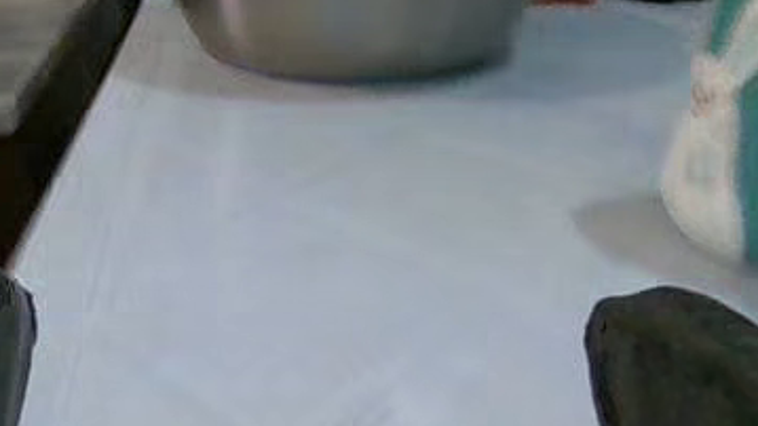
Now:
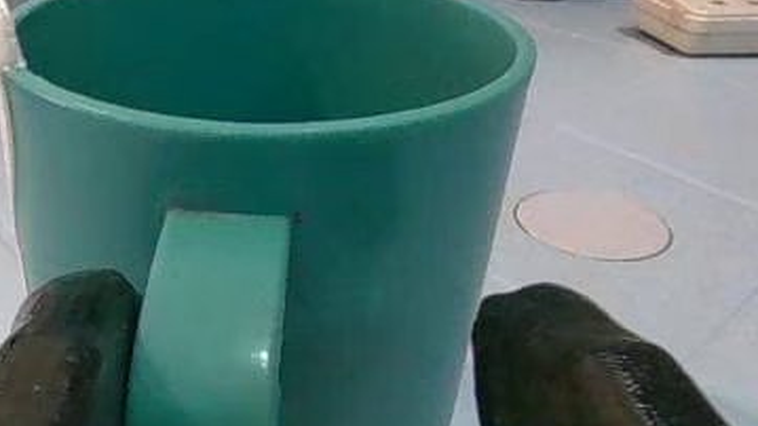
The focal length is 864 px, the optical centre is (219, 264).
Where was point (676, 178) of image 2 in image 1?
out of view
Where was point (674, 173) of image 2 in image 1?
out of view
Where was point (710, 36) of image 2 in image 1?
out of view
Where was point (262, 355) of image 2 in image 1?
out of view
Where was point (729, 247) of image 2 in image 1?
out of view
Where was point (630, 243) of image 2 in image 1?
out of view
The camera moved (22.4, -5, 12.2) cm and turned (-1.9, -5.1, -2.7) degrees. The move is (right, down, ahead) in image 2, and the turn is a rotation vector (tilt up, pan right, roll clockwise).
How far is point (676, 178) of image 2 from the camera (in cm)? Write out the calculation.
In image 1: out of view, so can't triangulate
Depth ≈ 30.7 cm
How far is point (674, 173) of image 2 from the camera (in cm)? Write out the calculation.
In image 1: out of view, so can't triangulate
Depth ≈ 31.0 cm
